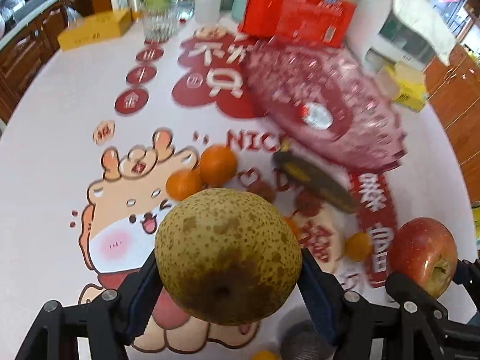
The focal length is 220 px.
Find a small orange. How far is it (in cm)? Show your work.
Position in the image: (218, 162)
Endpoints: (200, 165), (237, 165)
Apparent size = 237 − 200 = 37 px
Real size ≈ 3.9 cm
Distance = focal length × real size ÷ apparent size = 220 × 3.9 ÷ 37 = 23.2 cm
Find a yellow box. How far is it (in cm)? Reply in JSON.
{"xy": [111, 24], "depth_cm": 32.6}
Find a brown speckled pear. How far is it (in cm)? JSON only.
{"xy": [230, 260], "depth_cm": 8.0}
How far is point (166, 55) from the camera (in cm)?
34.1
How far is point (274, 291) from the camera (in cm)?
8.5
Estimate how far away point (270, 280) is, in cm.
8.4
